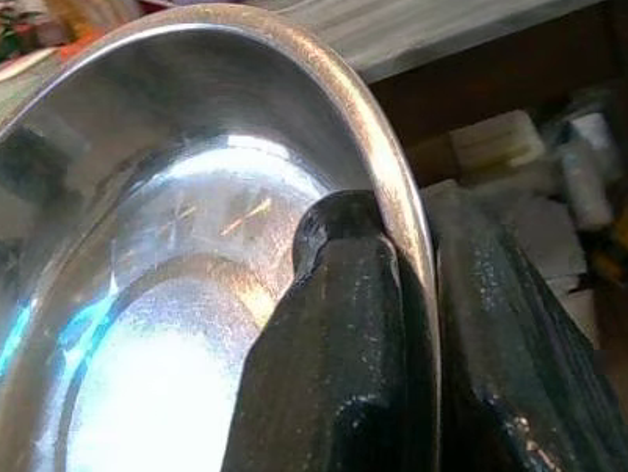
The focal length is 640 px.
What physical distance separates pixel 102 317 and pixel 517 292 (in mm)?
136

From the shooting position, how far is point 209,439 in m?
0.140

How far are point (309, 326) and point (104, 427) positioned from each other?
0.383ft

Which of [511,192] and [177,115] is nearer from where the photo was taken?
[177,115]

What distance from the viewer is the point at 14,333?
0.188 meters

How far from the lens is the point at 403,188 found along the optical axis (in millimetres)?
85

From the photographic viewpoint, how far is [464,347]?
0.218 feet

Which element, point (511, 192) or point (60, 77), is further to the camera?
point (511, 192)

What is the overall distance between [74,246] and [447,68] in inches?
15.31

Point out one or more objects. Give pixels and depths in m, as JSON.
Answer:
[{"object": "plate", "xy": [102, 339], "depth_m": 0.177}]

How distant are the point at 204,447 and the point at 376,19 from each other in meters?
0.526

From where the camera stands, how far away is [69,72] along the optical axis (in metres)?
0.155

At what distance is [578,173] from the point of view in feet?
3.224

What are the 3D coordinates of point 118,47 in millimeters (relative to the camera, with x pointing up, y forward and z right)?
(43, 146, -44)

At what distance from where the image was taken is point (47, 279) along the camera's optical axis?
18.9cm

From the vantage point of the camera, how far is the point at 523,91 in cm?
52.8

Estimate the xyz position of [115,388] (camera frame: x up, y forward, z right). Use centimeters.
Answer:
(-3.8, 16.8, -4.9)

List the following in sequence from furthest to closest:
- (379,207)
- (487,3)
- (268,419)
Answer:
1. (487,3)
2. (379,207)
3. (268,419)
